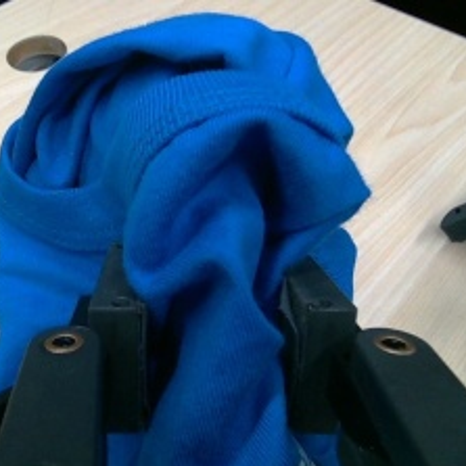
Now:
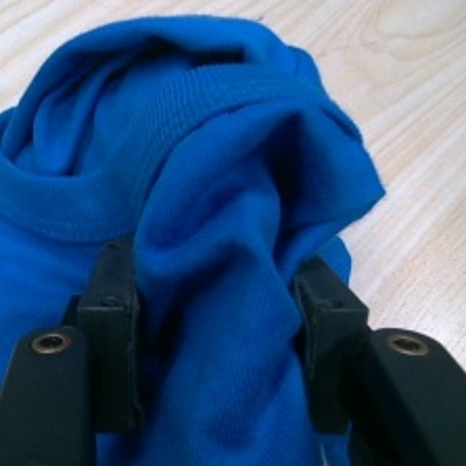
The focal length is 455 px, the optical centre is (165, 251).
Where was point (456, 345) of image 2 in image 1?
hidden
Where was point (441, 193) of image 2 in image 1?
[376, 316]
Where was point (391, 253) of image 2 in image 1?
hidden
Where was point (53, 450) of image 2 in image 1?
on the gripper
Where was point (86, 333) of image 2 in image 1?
on the gripper
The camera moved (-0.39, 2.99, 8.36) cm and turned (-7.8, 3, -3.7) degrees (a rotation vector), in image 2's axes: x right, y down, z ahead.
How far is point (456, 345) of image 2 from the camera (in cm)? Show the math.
In image 1: hidden, so can't triangulate
Depth ≈ 14.2 cm
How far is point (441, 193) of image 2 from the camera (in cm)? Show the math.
In image 1: (376, 316)
Lens distortion: small
With the camera's turn undone = (376, 316) rotated by (7.8, -3, 3.7) degrees = (343, 265)
Parallax in x = 343 − 441 = -98 px
Pixels from centre = 343 − 165 = 178 px
Depth = (focal length × move right − pixels from centre × move ahead) / parallax = (455 × (-0.39) − 178 × 8.36) / (-98) = (-177.45 − 1488.08) / (-98) = -1665.53 / (-98) = 17.0 cm
